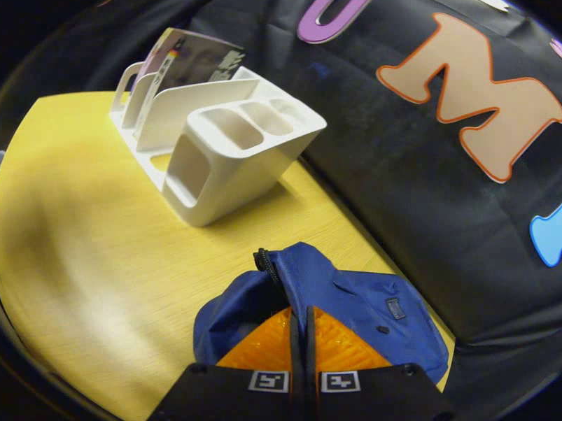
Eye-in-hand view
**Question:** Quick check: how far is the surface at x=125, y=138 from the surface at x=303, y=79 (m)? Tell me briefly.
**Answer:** Around 0.44 meters, point to point.

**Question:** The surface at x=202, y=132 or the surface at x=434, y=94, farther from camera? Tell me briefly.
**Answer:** It's the surface at x=434, y=94.

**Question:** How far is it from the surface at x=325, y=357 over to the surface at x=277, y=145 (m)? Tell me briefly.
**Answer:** Estimated: 0.25 meters.

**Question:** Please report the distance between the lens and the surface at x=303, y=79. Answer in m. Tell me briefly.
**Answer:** Roughly 0.48 meters from the viewpoint.

